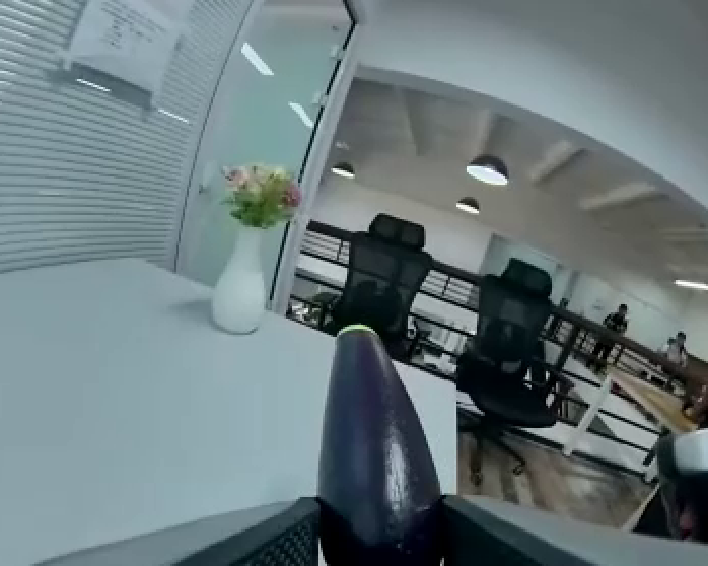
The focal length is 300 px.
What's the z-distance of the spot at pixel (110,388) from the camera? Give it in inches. Roughly 12.9 inches.
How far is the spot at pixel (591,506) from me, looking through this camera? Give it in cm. Roughly 116.7 centimetres.
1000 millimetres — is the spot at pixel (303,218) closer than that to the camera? No.
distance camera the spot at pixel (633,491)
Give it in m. Roughly 1.318 metres.
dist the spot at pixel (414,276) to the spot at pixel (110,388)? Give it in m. Roughly 1.780 metres.
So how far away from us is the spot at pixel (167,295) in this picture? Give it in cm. Roughly 68.8 centimetres.
